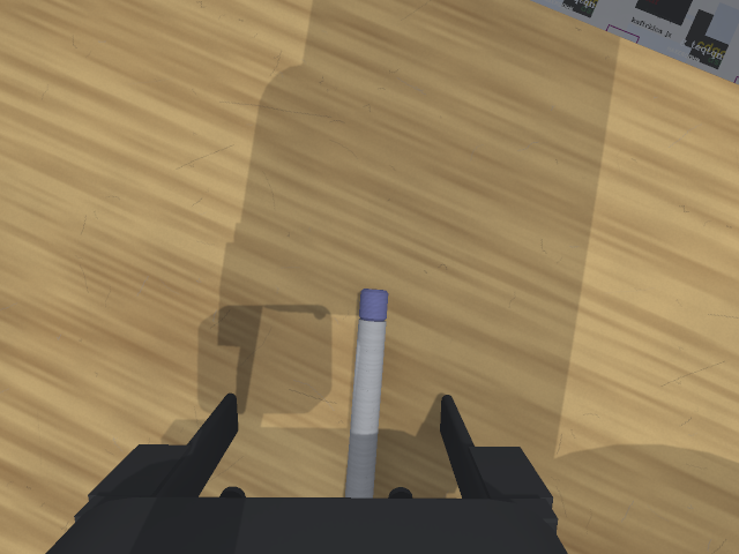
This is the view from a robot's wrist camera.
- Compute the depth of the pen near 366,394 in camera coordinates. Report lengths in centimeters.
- About 11.8 centimeters
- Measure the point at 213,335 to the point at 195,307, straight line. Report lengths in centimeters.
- About 1.3 centimeters
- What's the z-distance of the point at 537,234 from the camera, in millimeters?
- About 127 millimeters
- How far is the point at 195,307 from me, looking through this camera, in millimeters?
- About 131 millimeters
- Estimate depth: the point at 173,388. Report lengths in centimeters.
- About 13.1 centimeters
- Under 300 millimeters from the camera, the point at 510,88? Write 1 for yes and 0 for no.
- 1
